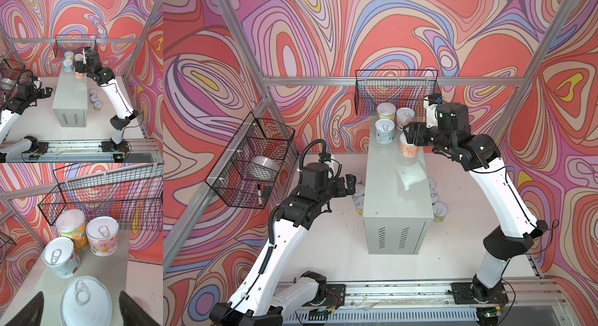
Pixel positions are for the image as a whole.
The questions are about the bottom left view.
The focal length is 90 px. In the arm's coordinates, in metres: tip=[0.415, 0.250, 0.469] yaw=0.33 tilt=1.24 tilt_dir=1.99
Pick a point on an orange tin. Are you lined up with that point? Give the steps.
Orange tin: pixel (86, 302)
Spot straight below the gripper: (87, 306)
Error right in the image ≈ -0.002 m
Error up in the image ≈ 0.005 m
Image right, in the arm's axes = (cos(yaw), sin(yaw)) = (cos(0.33), sin(0.33)) = (0.946, 0.324)
Image up, in the arm's axes = (-sin(yaw), cos(yaw)) = (-0.324, 0.946)
Move = error right * image right + error up * image up = -0.002 * (0.946, 0.324) + 0.005 * (-0.324, 0.946) = (-0.004, 0.004) m
New position = tip + move = (0.415, 0.250) + (-0.004, 0.004) = (0.411, 0.254) m
Distance to move = sqrt((-0.004)^2 + 0.004^2) = 0.006 m
Lined up (within 0.02 m)? 0.006 < 0.02, so yes
